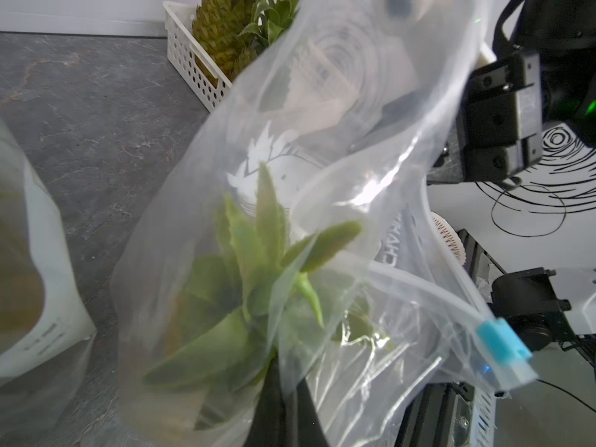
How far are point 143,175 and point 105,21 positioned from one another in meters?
0.326

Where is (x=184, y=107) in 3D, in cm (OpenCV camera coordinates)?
(-19.2, -18.3, 41.1)

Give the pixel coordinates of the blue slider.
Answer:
(505,340)

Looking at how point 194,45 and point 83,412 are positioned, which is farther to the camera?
point 194,45

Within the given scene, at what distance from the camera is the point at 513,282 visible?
0.378m

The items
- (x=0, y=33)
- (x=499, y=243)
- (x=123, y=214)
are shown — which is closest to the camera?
(x=123, y=214)

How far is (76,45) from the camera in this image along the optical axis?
0.365 m

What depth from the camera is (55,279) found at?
93mm

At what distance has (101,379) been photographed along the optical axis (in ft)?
0.653

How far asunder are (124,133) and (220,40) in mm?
196

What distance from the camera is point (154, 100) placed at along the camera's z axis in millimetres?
386

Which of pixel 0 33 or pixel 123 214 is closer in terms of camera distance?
pixel 123 214

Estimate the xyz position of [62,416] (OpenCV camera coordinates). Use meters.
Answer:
(-0.179, 0.138, 0.178)

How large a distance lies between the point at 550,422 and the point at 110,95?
86.0cm

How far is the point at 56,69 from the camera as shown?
0.329 metres

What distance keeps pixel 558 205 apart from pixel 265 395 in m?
0.739

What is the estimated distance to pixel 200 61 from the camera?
0.387 meters

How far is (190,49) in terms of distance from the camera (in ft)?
1.290
